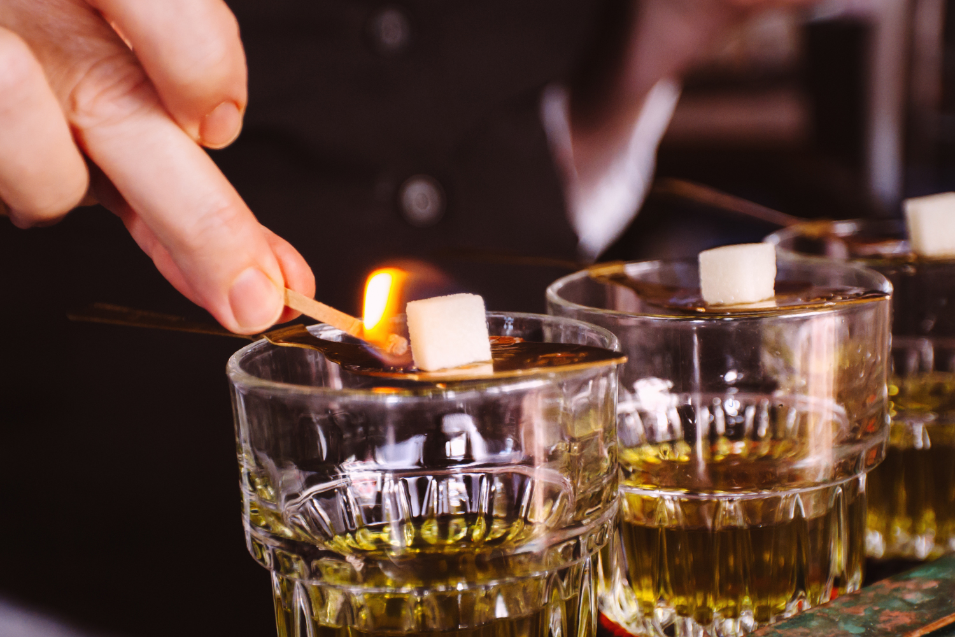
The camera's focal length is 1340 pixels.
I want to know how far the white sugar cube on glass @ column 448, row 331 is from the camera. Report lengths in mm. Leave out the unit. 272
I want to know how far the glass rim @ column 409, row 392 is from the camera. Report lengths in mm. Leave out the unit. 250
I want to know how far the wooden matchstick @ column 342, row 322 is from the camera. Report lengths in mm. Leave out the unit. 283
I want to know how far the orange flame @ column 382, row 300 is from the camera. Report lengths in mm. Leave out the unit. 298
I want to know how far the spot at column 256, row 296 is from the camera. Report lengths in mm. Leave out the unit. 285
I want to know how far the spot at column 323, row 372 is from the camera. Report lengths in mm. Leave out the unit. 292
